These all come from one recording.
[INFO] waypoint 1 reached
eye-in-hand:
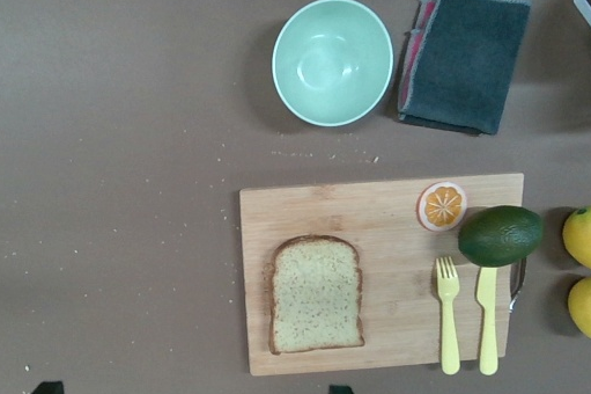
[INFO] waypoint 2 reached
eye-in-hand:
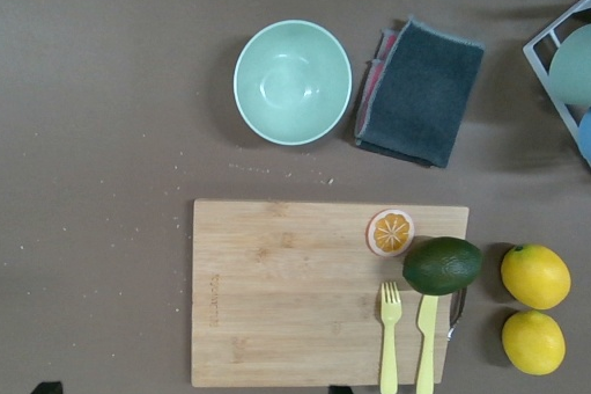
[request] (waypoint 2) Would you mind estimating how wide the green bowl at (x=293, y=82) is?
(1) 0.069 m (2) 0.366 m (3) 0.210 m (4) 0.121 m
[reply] (4)
